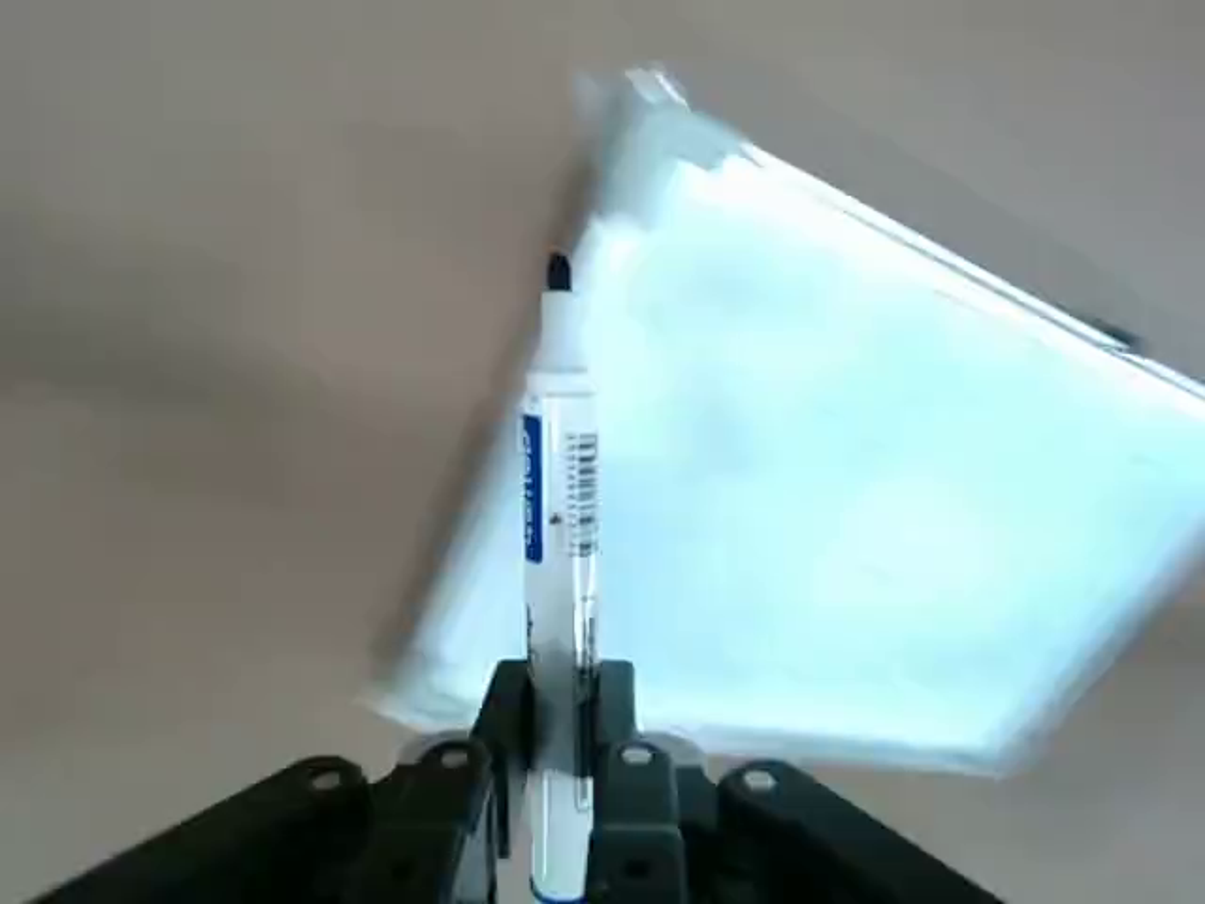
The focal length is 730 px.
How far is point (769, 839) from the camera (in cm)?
9.5
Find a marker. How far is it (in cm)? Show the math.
Position in the image: (558, 419)
Edges: (524, 578), (595, 578)
Apparent size = 595 - 524 = 71 px
Physical size: about 1.4 cm
Distance from the camera = focal length * physical size / apparent size = 730 * 1.4 / 71 = 14.4 cm
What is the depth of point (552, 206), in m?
0.26
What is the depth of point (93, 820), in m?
0.34
